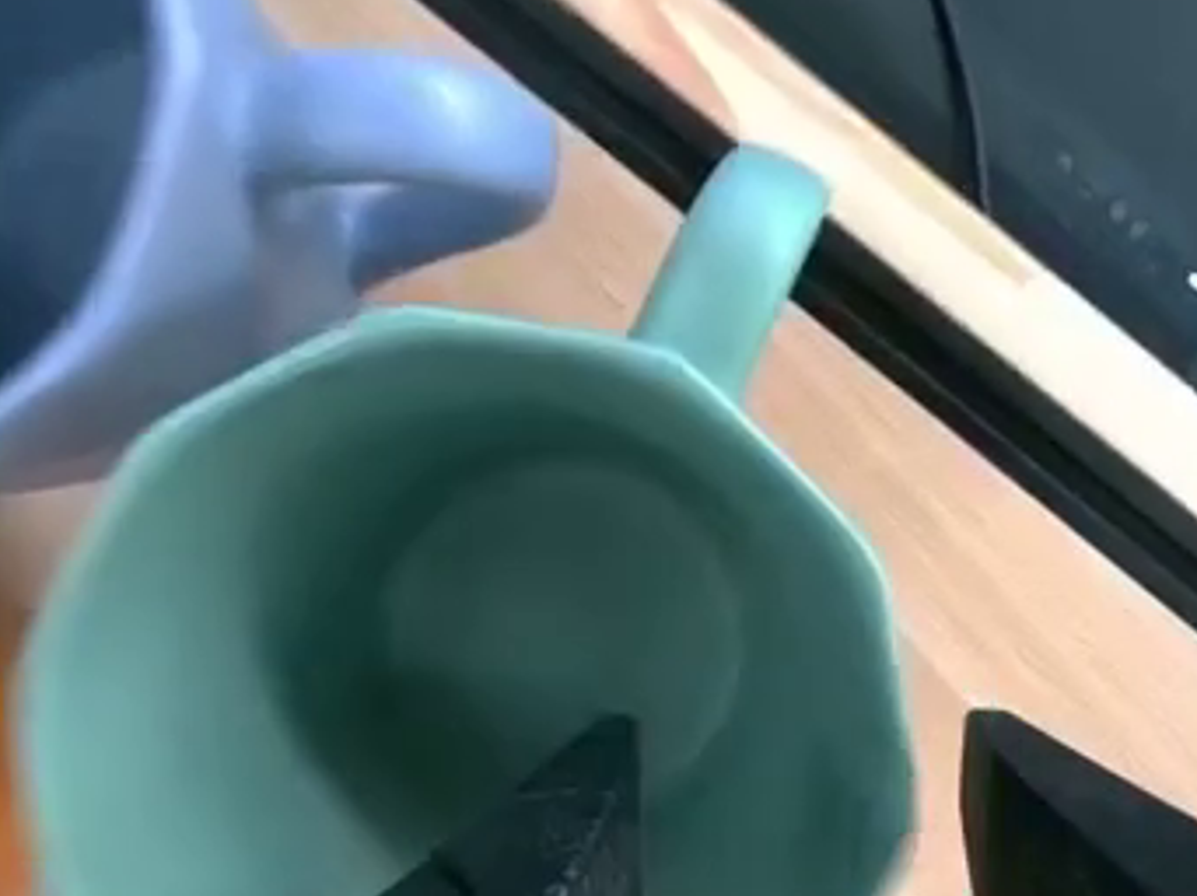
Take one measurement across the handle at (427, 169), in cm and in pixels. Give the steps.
True span ≈ 3.4 cm
Edges: (250, 169), (554, 169)
Apparent span = 554 - 250 = 304 px
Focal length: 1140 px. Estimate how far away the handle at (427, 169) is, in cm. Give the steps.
Distance = focal length · true span / apparent span = 1140 · 3.4 / 304 = 12.8 cm
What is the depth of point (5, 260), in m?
0.185
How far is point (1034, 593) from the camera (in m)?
0.208
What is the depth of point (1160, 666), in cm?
20.9
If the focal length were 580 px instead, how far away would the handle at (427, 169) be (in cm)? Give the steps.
Distance = focal length · true span / apparent span = 580 · 3.4 / 304 = 6.5 cm
